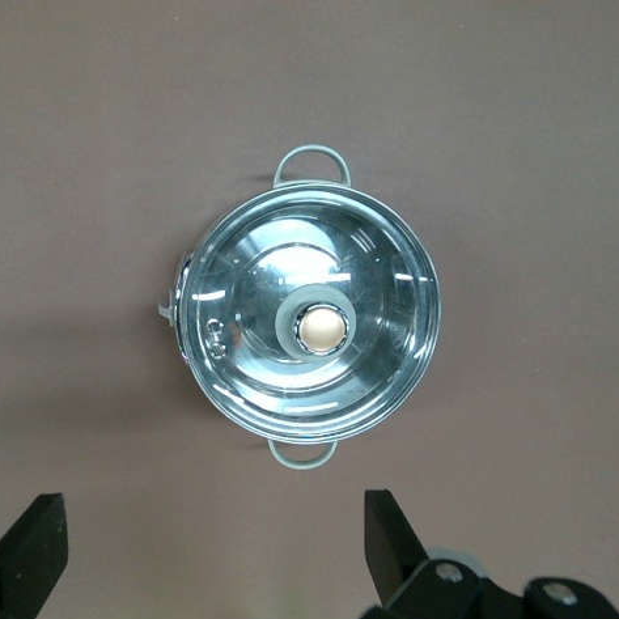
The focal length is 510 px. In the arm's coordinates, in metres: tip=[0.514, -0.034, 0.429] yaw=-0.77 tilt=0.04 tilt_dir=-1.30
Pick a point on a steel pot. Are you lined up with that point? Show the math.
Steel pot: pixel (302, 308)
Spot straight below the gripper: (223, 329)
Gap right in the image ≈ 0.068 m
Gap up in the image ≈ 0.029 m
Image right, in the arm's axes = (cos(yaw), sin(yaw)) = (cos(-0.77), sin(-0.77)) = (0.718, -0.696)
Image up, in the arm's axes = (-sin(yaw), cos(yaw)) = (0.696, 0.718)
Move = gap right × image right + gap up × image up = 0.068 × (0.718, -0.696) + 0.029 × (0.696, 0.718) = (0.069, -0.027) m
Goal = tip + move = (0.514, -0.034) + (0.069, -0.027) = (0.583, -0.061) m
Distance to move = √(0.069² + (-0.027)²) = 0.074 m
Lined up (within 0.02 m)? 0.074 ≥ 0.02, so no
